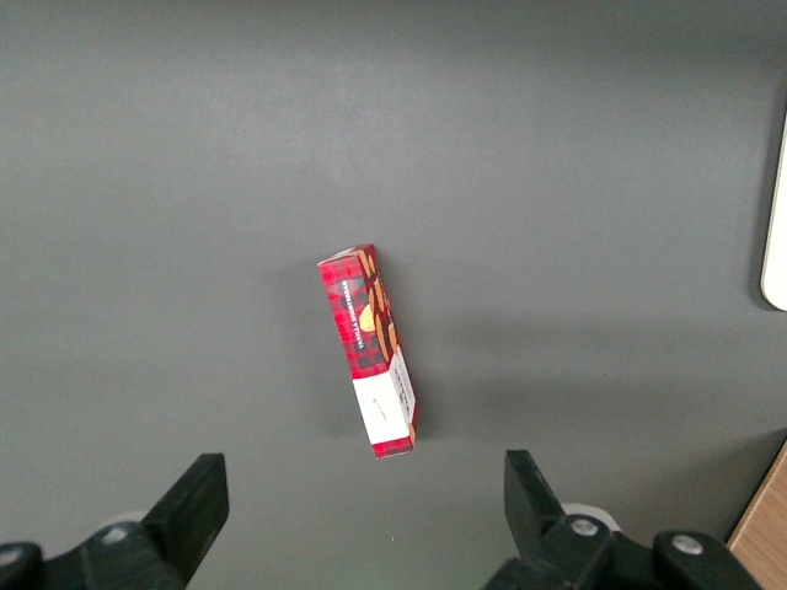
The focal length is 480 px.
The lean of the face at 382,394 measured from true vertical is 87°.
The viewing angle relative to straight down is 12°.
